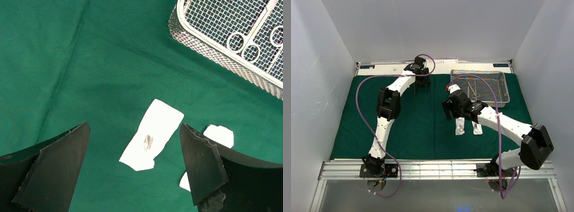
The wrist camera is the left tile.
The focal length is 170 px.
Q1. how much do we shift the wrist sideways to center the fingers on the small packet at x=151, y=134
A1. Right: 0.8 inches

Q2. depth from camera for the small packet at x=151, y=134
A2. 10.2 inches

